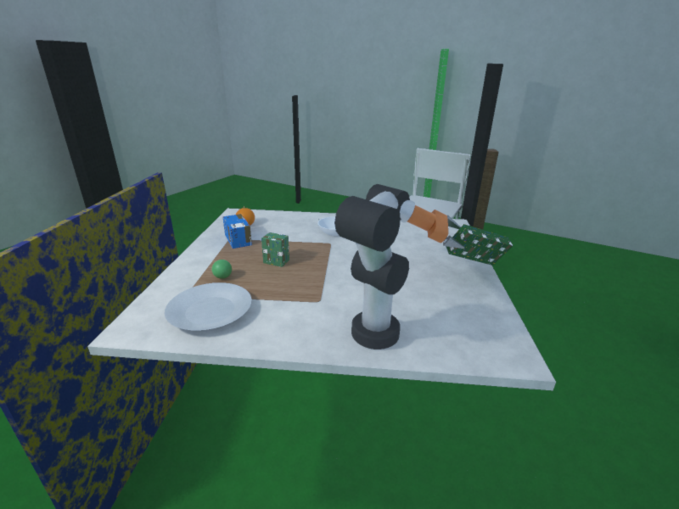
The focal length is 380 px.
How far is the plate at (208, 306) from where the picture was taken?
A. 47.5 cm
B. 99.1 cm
B
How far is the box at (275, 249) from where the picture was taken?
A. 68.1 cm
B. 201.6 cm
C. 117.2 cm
C
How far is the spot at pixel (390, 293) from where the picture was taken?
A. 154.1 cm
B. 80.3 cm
B
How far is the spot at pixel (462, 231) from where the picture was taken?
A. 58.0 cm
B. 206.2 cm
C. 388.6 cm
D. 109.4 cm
D
